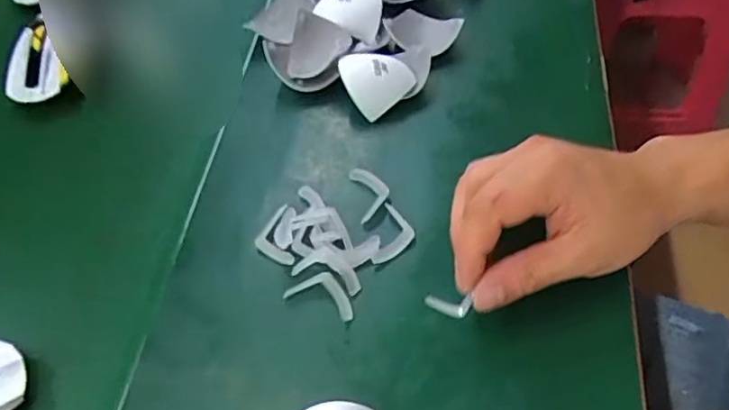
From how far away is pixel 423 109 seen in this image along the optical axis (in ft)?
1.52

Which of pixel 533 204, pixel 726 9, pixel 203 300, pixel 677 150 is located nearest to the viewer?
pixel 533 204

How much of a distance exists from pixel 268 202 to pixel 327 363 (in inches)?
5.30

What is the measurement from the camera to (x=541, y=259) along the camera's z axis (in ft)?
1.05

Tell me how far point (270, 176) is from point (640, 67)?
1.24m

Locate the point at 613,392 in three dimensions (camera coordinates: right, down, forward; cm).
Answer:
(14.4, 10.8, 32.1)

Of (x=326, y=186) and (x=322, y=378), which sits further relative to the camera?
(x=326, y=186)

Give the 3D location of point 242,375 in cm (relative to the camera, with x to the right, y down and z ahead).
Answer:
(-7.2, 10.2, 35.3)

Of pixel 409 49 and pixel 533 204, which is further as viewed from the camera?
pixel 409 49

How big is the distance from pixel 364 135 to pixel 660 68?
4.028 ft

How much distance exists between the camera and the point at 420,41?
0.48 meters

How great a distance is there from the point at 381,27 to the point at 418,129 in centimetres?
10.2

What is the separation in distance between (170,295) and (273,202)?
0.10 m

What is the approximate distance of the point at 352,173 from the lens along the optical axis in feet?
1.41

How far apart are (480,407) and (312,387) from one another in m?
0.10

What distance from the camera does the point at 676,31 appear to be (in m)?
1.38

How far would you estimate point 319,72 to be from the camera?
0.48m

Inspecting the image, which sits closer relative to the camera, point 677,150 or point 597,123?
point 677,150

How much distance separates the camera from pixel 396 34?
1.634ft

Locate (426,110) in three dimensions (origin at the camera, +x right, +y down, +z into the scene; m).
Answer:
(0.050, -0.073, 0.464)

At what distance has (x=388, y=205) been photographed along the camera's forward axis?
16.15 inches

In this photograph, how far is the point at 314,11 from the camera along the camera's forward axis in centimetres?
50.7

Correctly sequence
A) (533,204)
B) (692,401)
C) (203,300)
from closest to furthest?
(533,204), (203,300), (692,401)
